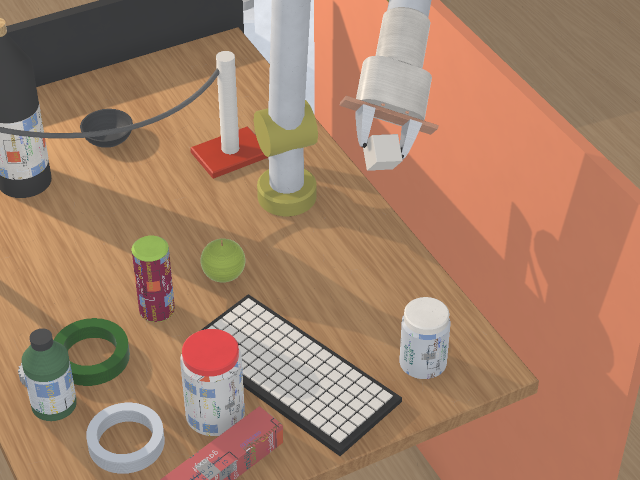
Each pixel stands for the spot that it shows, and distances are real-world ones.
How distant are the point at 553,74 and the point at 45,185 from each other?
6.684ft

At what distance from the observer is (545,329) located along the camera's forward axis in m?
2.310

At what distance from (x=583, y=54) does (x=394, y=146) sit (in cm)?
236.8

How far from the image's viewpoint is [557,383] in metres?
2.334

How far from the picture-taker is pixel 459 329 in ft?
6.830

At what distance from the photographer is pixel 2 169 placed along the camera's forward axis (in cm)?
226.0

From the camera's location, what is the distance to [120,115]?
7.920 ft

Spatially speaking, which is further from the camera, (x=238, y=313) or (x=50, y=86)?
(x=50, y=86)

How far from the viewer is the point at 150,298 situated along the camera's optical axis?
6.733ft

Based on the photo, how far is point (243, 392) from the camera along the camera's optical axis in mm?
1925

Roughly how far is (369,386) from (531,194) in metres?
0.443

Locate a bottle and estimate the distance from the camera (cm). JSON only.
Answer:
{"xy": [48, 377], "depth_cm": 189.3}

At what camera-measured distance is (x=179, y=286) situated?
2.146 meters

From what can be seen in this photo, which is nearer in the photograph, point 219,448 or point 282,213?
point 219,448

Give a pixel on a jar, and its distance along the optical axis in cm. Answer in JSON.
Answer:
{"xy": [424, 338], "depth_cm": 194.7}

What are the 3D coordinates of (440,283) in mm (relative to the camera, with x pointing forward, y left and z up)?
(2152, -184, -66)

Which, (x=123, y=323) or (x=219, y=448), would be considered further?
(x=123, y=323)

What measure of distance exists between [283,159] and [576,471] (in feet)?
2.403

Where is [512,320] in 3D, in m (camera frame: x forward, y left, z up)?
(2.407, -0.329, -0.137)
